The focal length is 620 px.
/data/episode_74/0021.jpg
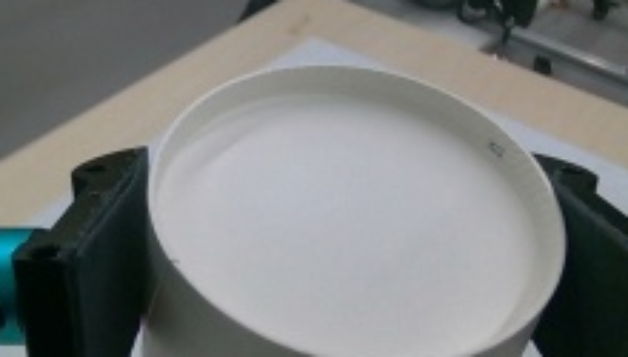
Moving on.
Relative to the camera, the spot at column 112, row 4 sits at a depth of 1.83 m.
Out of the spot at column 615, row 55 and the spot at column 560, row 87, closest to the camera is the spot at column 560, row 87.
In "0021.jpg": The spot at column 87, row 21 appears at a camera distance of 1.74 m.
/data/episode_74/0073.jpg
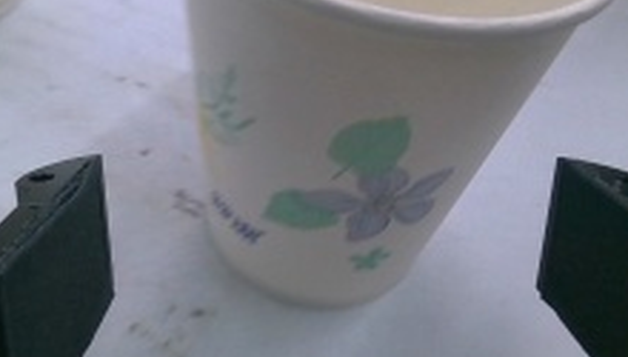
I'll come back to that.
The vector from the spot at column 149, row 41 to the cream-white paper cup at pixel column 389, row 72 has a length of 0.13 m.
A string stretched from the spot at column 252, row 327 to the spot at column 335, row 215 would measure 0.04 m.
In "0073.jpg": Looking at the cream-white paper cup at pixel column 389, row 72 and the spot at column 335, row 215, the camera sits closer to the cream-white paper cup at pixel column 389, row 72.
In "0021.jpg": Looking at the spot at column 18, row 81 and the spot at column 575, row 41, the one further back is the spot at column 575, row 41.
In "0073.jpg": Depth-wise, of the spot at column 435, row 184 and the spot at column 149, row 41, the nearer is the spot at column 435, row 184.
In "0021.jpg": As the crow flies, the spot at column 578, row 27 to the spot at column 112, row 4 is 1.45 m.
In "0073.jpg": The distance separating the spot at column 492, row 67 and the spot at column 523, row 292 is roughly 0.08 m.
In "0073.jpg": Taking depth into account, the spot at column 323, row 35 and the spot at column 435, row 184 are 0.04 m apart.
